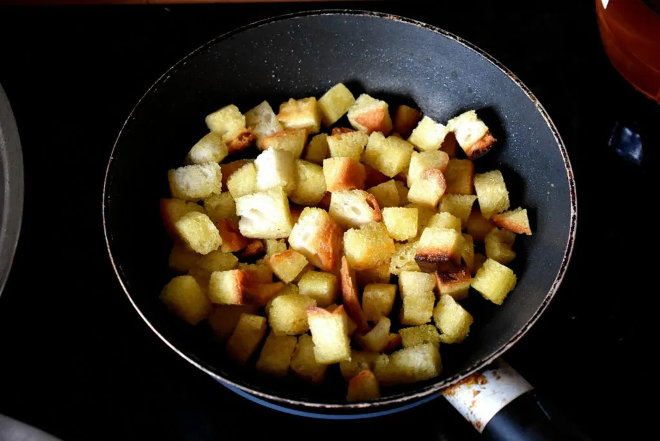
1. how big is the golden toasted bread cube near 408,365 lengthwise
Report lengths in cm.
3 centimeters
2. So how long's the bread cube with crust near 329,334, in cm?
3 centimeters
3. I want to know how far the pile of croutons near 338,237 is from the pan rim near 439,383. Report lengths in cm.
11 centimeters
